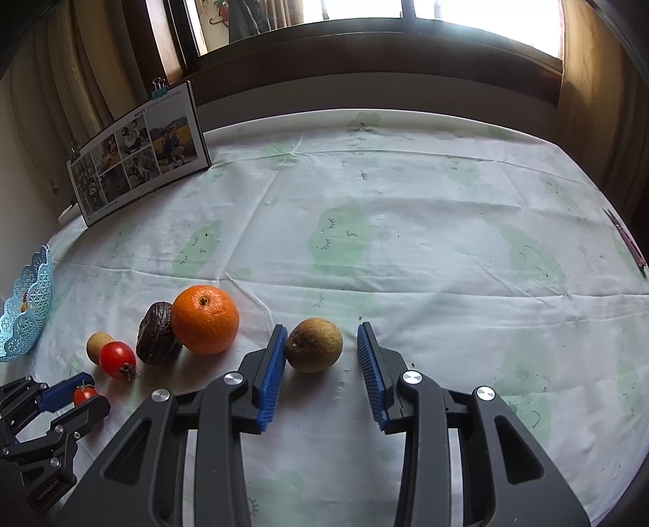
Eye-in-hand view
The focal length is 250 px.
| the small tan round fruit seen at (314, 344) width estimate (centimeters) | 2.8 |
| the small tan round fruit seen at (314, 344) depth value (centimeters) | 10.7 |
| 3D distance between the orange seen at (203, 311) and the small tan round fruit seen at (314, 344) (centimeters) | 5.9 |
